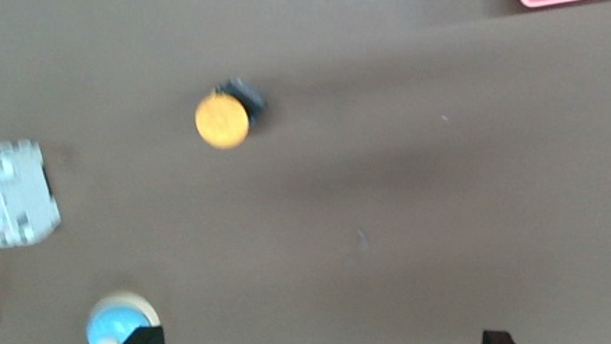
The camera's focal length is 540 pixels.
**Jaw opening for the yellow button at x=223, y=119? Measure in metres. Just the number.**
0.042

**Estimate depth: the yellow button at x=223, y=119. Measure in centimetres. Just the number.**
40.2

